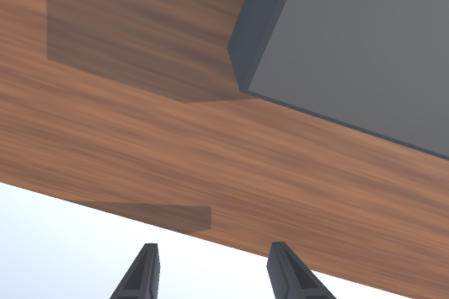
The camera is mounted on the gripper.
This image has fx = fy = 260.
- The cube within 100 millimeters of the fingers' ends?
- Yes
